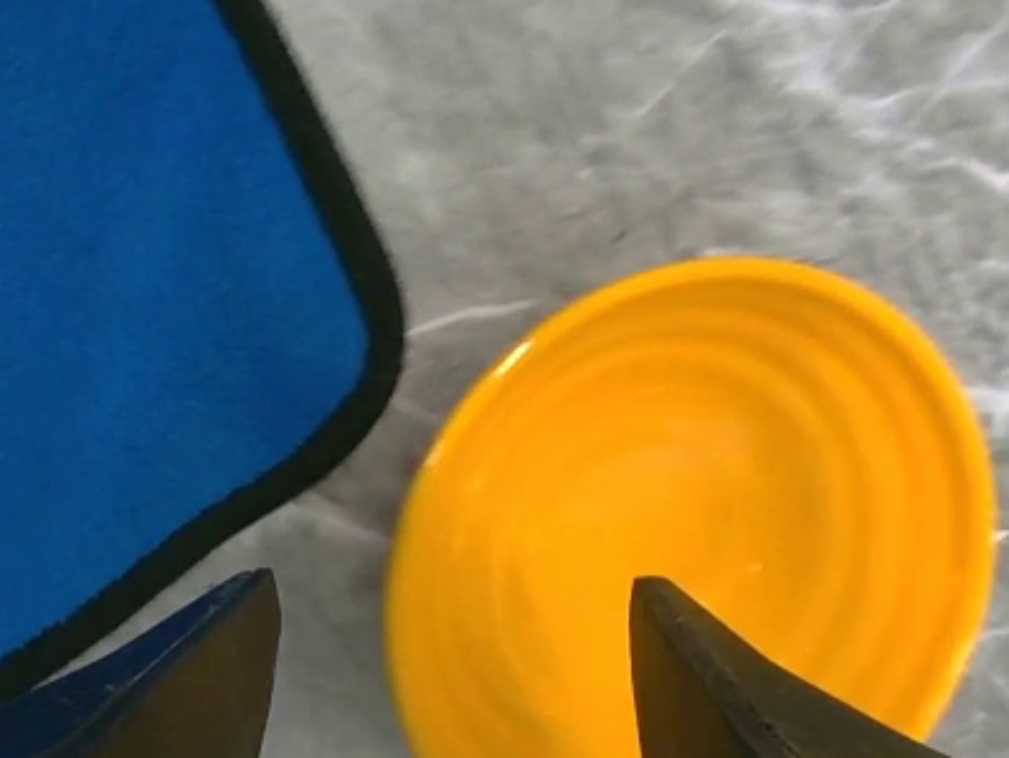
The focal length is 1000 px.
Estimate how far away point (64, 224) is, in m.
0.183
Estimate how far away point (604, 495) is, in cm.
21.5
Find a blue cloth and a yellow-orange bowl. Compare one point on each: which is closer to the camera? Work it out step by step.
Blue cloth: at (3, 300), depth ≈ 18.3 cm
Yellow-orange bowl: at (744, 429), depth ≈ 21.3 cm
Comparison: 18.3 < 21.3
Closer: blue cloth
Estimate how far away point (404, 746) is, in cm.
23.3
